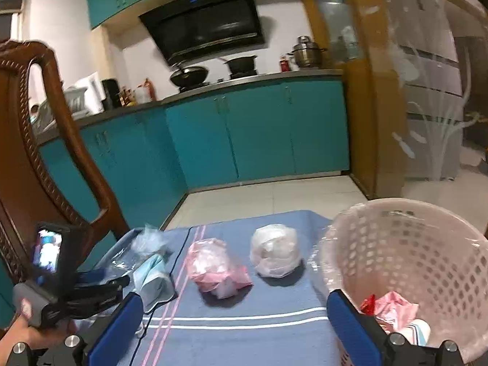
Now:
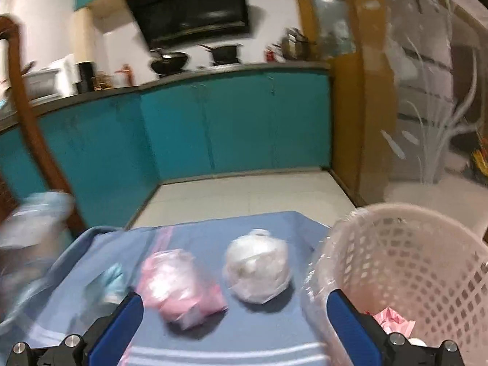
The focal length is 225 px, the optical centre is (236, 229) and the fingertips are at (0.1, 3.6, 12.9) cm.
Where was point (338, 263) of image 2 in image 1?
[341, 249]
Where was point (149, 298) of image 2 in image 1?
[193, 272]
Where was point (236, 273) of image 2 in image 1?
[259, 255]
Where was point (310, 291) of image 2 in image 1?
[314, 264]
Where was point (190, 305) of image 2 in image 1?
[224, 276]
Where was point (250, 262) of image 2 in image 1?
[268, 244]
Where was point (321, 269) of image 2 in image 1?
[324, 251]
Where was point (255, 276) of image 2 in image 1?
[272, 255]
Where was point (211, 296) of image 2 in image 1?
[240, 274]
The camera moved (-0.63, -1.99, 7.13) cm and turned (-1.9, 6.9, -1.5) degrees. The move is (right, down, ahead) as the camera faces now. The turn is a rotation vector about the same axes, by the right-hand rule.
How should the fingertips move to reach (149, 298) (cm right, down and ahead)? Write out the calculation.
In image 1: (193, 272)
Lens distortion: too large to triangulate
Estimated depth ≈ 18.3 cm
Right of the camera ≈ -7.7 cm
Down from the camera ≈ 6.1 cm
Offset = (right, down, depth) − fingertips = (-7.7, 6.1, 18.3) − (0.1, 3.6, 12.9) = (-7.8, 2.5, 5.4) cm
Between the fingers? no
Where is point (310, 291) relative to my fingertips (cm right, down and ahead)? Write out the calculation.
In image 1: (314, 264)
Lens distortion: small
Without the rotation = (314, 264) rotated by (1.9, -6.9, 1.5) degrees = (284, 257)
Shift in y = 257 − 291 = -34 px
Pixels from centre = 257 − 229 = 28 px
Depth = (focal length × move down − pixels from centre × move ahead) / shift = (225 × (-1.99) − 28 × 7.13) / (-34) = (-447.75 − 199.64) / (-34) = -647.39 / (-34) = 19.0 cm
Right of the camera ≈ 6.7 cm
Down from the camera ≈ 5.6 cm
Offset = (right, down, depth) − fingertips = (6.7, 5.6, 19.0) − (0.1, 3.6, 12.9) = (6.6, 2.0, 6.1) cm
Between the fingers? no
